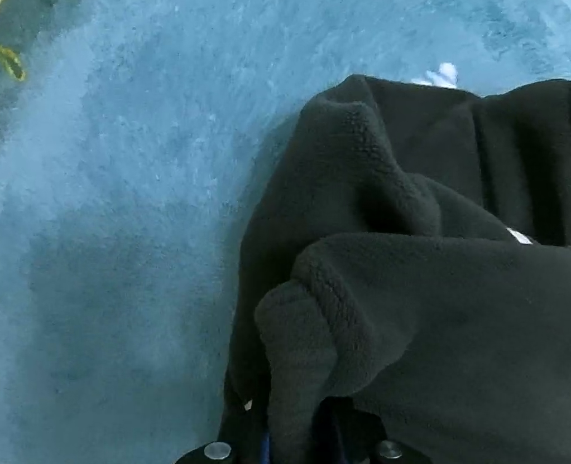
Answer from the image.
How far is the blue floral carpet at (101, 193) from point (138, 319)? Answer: around 54 mm
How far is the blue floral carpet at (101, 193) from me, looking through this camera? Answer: around 127 mm
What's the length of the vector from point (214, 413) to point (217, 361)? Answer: around 25 mm
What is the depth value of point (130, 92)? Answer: around 128 mm
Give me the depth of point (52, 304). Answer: around 123 mm
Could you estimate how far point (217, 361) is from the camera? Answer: around 128 mm
